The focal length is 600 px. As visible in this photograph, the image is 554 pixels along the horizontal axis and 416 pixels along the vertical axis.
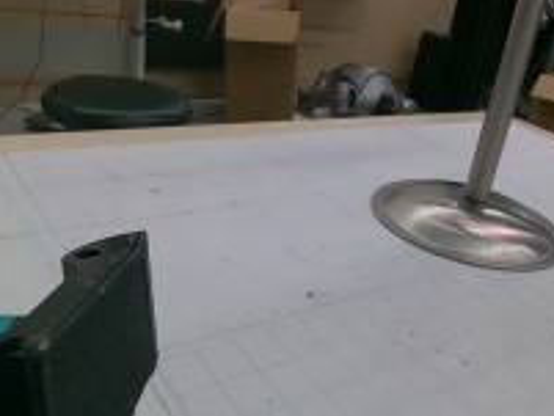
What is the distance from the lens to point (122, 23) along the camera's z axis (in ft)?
7.005

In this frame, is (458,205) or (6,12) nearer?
(458,205)

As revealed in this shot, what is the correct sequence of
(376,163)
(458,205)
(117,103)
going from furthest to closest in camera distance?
(117,103)
(376,163)
(458,205)

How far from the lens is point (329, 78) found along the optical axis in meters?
2.824

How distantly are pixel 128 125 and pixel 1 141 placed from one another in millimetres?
783

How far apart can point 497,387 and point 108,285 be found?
0.245m

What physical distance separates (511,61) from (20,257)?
1.077 feet

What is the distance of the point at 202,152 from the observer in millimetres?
512

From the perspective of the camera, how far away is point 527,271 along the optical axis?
0.388 m

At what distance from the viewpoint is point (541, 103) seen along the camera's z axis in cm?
286.9

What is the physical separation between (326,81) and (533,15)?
2.502 m

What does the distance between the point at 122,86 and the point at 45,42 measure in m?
0.747

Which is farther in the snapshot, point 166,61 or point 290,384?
point 166,61

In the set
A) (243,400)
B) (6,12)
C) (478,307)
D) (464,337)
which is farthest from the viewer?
(6,12)

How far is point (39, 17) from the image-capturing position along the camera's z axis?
6.946ft

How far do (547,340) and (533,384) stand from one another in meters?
0.045

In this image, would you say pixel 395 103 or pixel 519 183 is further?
pixel 395 103

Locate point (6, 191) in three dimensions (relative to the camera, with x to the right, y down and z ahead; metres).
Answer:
(-0.174, -0.010, 0.400)

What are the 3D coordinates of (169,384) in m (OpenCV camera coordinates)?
(-0.045, 0.075, 0.254)

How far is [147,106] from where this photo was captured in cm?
129.3

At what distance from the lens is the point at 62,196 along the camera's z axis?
0.404 meters

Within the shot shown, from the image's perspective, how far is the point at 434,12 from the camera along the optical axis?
336.0 cm

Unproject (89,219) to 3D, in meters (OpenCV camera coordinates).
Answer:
(-0.116, 0.007, 0.380)
